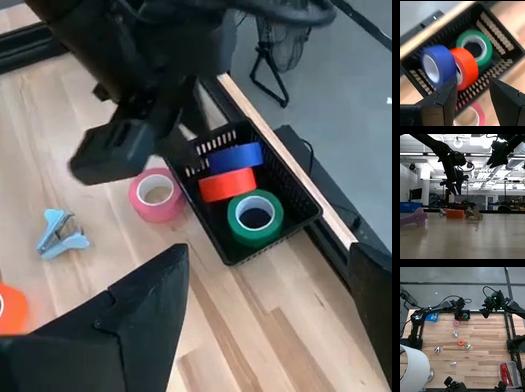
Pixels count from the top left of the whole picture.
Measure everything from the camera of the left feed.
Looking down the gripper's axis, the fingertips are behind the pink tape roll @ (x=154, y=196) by 30.6 cm.
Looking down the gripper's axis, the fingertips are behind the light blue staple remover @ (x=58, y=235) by 25.7 cm.
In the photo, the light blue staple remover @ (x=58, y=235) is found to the left of the gripper.
